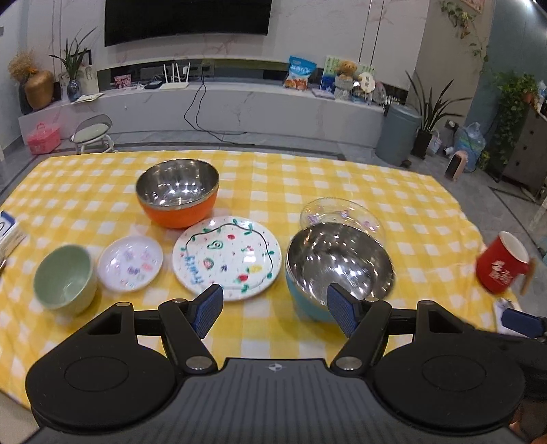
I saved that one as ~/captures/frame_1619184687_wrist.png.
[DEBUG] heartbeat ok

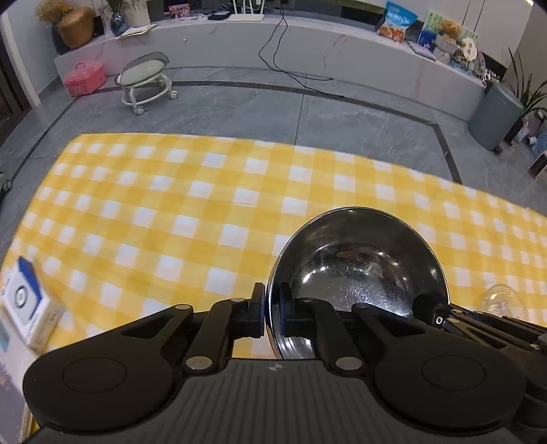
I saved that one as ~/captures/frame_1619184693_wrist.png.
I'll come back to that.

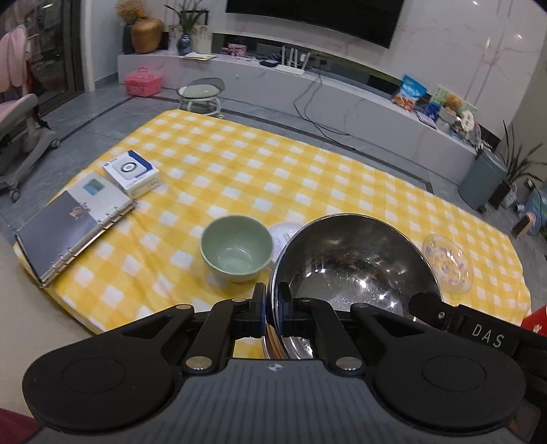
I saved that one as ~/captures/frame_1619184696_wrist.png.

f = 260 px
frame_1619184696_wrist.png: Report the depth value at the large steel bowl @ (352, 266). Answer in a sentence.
It's 18.8 cm away.
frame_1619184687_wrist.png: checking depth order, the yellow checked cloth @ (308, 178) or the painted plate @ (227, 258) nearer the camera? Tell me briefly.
The painted plate.
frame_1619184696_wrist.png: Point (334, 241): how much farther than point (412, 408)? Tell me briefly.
Approximately 14.3 cm.
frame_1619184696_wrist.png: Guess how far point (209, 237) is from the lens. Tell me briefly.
34.1 cm.
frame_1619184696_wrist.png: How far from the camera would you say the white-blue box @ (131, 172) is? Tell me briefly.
Around 41.3 cm.
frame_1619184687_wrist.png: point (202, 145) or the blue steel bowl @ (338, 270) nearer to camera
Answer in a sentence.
That's the blue steel bowl @ (338, 270).
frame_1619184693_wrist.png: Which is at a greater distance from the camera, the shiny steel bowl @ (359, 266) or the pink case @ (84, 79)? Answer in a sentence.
That's the pink case.
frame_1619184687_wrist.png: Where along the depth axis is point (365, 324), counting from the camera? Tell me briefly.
Depth: 8.0 cm.
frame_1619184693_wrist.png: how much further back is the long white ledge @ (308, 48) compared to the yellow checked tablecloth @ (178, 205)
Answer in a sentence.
I'd say 81.9 cm.
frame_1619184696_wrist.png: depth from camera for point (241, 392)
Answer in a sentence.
That's 4.9 cm.
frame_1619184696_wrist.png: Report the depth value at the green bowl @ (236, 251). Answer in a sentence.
I'd say 37.0 cm.
